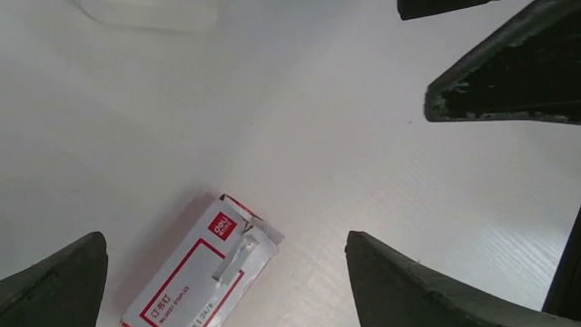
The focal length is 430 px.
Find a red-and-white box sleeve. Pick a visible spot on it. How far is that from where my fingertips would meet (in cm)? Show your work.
Where the fingertips would meet: at (226, 243), depth: about 14.9 cm
Red-and-white box sleeve: at (200, 285), depth: about 18.9 cm
Ahead = object depth - fingertip depth = 18.9 - 14.9 = 4.0 cm
Right of the fingertips: about -1.2 cm
Down from the fingertips: about 2.3 cm
Total distance = sqrt(ahead^2 + right^2 + down^2) = sqrt(4.0^2 + (-1.2)^2 + 2.3^2) = 4.8 cm
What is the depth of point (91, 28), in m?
0.206
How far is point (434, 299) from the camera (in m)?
0.088
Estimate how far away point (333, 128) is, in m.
0.238
